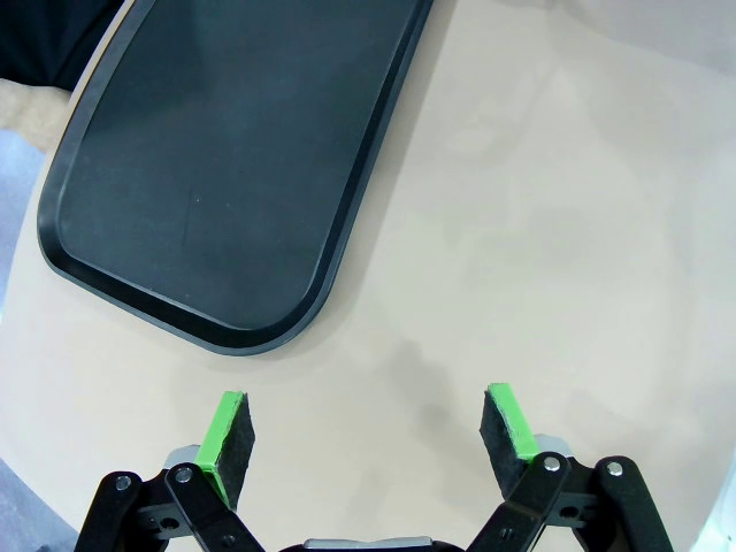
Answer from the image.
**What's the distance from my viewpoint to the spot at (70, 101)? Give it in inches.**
11.5 in

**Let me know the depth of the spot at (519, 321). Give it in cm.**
21.9 cm

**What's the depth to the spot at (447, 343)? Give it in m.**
0.224 m

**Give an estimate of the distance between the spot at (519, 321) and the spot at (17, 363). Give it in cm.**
40.7 cm

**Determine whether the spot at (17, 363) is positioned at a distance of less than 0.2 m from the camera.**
no

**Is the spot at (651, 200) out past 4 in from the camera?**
yes

